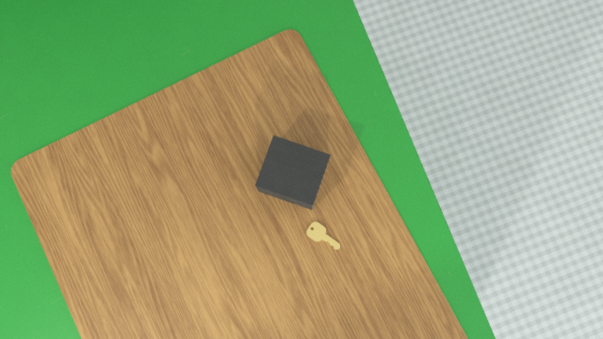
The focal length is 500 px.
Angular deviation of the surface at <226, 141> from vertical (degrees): 90
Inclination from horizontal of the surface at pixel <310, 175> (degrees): 0
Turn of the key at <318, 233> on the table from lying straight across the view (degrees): 35
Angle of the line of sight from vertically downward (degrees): 10
